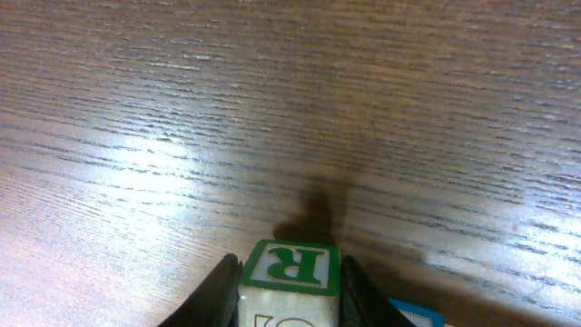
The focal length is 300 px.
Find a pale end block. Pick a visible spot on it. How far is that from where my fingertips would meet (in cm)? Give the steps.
Where the fingertips would meet: pixel (287, 270), depth ≈ 9.5 cm
Pale end block: pixel (289, 287), depth ≈ 7.8 cm
Forward = object depth − fingertip depth = 7.8 − 9.5 = -1.7 cm
Right of the fingertips ≈ 0.1 cm
Down from the fingertips ≈ -0.2 cm
Distance = √(forward² + right² + down²) = √((-1.7)² + 0.1² + (-0.2)²) = 1.7 cm
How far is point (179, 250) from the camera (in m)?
0.136
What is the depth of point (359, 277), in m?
0.076
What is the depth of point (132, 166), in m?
0.120
